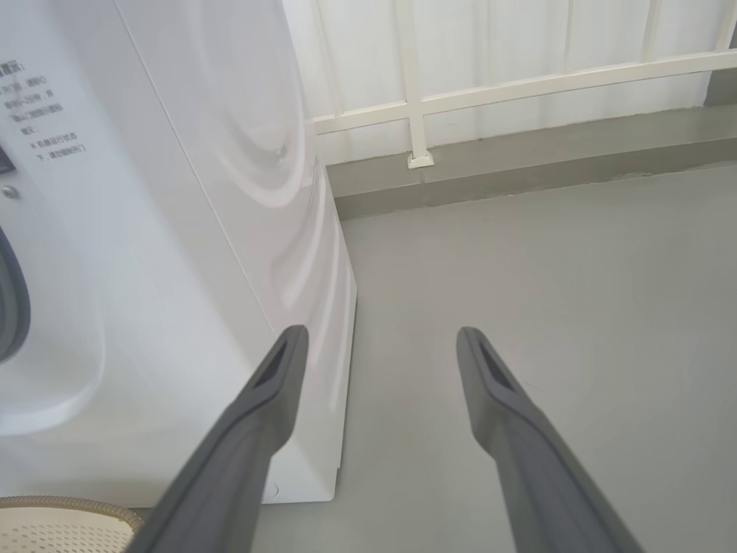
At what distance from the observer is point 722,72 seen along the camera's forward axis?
0.899 meters

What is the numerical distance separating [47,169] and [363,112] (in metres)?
0.778

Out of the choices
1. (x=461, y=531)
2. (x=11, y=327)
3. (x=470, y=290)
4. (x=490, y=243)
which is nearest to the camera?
(x=11, y=327)

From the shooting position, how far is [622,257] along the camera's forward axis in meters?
0.671

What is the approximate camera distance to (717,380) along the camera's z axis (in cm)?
45.7

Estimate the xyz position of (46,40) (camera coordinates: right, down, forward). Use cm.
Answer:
(-13.8, -10.1, 15.1)

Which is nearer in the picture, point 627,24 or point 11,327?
point 11,327

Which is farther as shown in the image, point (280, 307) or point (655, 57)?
point (655, 57)

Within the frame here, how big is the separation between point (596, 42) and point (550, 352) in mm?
752

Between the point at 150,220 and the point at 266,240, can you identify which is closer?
the point at 150,220

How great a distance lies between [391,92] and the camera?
2.933 ft

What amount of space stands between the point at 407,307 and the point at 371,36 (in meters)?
0.614

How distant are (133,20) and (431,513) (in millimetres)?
495

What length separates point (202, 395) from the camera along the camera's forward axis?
0.980 feet

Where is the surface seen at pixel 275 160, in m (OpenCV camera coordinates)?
(-0.094, -0.116, 0.373)

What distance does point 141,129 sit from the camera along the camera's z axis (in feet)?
0.631

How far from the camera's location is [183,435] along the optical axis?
1.103 feet

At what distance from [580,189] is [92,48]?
94.1cm

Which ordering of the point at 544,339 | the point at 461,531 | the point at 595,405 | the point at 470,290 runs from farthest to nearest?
1. the point at 470,290
2. the point at 544,339
3. the point at 595,405
4. the point at 461,531

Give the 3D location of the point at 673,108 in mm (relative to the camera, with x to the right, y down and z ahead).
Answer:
(811, -447, 958)

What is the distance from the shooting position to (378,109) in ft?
2.858

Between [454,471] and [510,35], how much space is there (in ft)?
2.930

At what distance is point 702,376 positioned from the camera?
46.6 cm
